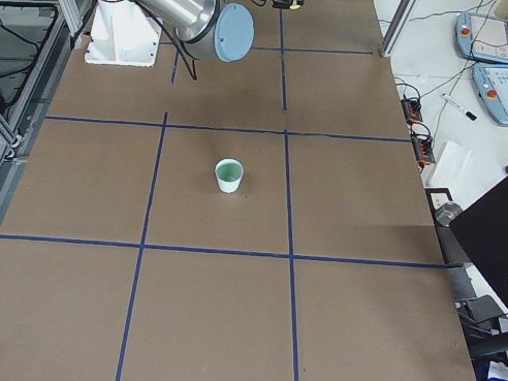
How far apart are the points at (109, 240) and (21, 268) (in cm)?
23.1
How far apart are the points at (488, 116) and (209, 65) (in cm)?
104.6
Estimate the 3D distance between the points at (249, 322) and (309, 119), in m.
0.659
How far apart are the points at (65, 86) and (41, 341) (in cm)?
81.3
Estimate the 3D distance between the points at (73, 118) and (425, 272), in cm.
112.9
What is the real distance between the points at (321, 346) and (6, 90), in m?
2.207
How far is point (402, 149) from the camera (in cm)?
120.0
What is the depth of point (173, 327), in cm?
91.0
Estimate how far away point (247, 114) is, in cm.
128.3
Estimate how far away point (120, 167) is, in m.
1.160
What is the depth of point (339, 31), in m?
1.524
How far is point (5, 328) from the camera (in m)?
0.910
